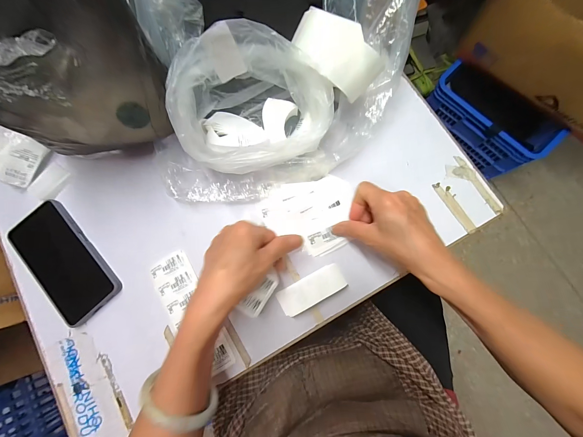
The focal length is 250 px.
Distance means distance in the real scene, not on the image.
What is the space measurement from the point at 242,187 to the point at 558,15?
894 mm

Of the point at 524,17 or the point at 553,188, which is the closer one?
the point at 524,17

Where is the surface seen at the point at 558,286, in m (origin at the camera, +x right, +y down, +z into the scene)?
(1.069, 0.272, 1.004)

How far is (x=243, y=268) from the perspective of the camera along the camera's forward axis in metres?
0.232

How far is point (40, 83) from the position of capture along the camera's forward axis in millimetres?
215

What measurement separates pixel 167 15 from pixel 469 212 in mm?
446

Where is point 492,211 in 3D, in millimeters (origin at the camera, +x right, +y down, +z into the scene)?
(258, -9, 322)

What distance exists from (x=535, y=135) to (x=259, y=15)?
3.507ft

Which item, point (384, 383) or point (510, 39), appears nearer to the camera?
point (384, 383)

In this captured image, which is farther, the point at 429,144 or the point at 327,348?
the point at 327,348

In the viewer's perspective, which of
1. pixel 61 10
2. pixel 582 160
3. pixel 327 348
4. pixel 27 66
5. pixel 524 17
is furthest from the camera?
pixel 582 160

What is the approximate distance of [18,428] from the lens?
2.339 feet

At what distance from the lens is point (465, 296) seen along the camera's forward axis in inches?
9.06

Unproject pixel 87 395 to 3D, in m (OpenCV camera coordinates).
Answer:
(-0.253, 0.220, 0.311)

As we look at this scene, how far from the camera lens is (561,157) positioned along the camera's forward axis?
3.376 ft

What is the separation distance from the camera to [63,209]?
0.349 metres

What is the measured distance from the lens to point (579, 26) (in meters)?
0.597

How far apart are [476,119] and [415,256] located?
0.857m

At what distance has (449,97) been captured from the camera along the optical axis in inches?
33.66

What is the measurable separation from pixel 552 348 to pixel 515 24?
889mm

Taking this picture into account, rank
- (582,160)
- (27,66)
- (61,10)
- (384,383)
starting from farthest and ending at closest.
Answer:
(582,160), (384,383), (27,66), (61,10)

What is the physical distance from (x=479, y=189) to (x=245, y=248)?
1.019 ft

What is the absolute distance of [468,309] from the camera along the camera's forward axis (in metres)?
0.233
